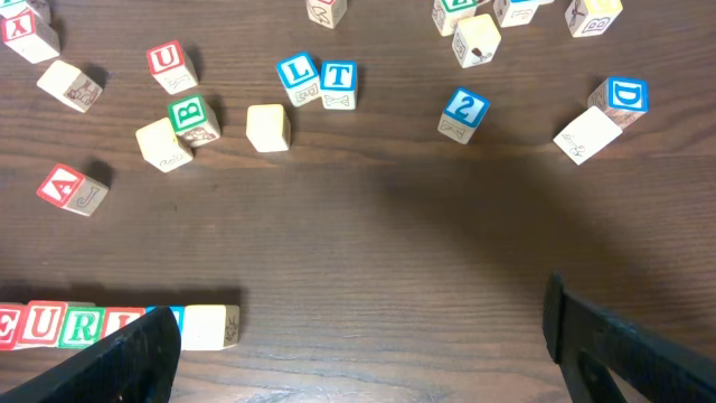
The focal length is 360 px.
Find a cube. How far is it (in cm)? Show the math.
Position in the image: (465, 110)
Opposite edges: (450, 137), (474, 94)
Size in pixels = sqrt((474 - 450)^2 + (137 - 94)^2) = 49 px
Physical size: about 4.0 cm
Depth = focal length * physical size / size in pixels = 360 * 4.0 / 49 = 29.4 cm
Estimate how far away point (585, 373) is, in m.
0.081
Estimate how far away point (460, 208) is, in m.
0.301
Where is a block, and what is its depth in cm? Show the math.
Position in the image: (172, 72)
Opposite edges: (152, 75), (190, 60)
Size in pixels = sqrt((190 - 152)^2 + (75 - 60)^2) = 41 px
Physical size: about 3.5 cm
Depth = focal length * physical size / size in pixels = 360 * 3.5 / 41 = 30.7 cm
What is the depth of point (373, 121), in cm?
32.9
